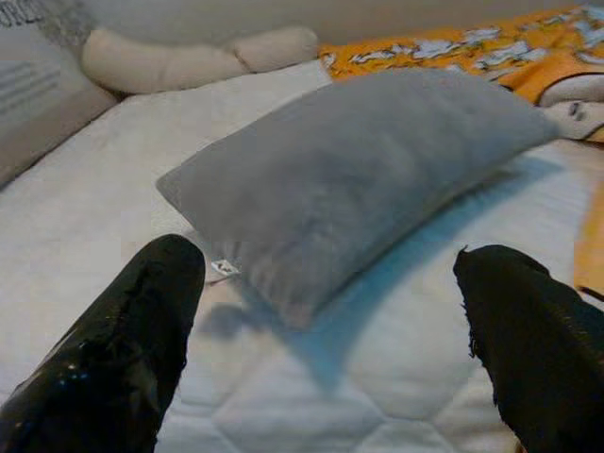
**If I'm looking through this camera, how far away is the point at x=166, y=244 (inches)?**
3.7 in or so.

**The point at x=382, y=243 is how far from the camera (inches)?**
That's 12.0 in.

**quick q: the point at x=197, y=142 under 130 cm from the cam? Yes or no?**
Yes

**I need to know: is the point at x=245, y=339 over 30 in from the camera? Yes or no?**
No

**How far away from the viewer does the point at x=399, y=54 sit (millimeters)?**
The camera is 1090 mm from the point at x=399, y=54.

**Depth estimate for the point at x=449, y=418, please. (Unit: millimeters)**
Its depth is about 304 mm.

